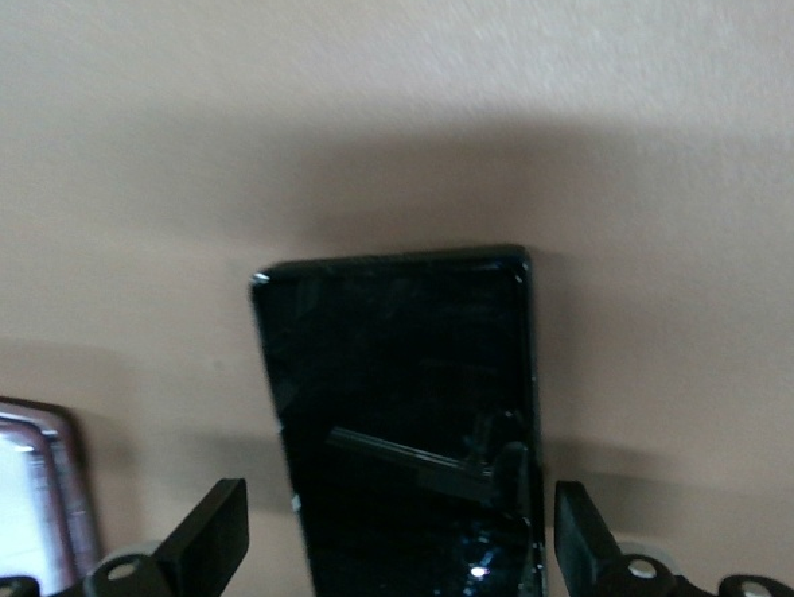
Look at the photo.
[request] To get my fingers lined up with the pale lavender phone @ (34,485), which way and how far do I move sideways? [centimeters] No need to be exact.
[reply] left: 11
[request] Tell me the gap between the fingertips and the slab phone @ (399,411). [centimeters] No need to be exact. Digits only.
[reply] 5
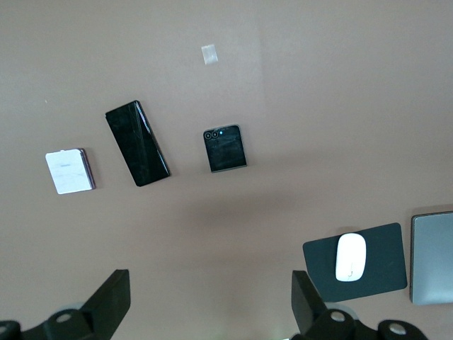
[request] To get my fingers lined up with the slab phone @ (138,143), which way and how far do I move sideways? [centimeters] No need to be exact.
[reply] left: 17
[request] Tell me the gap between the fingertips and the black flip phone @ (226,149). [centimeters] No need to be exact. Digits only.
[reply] 38
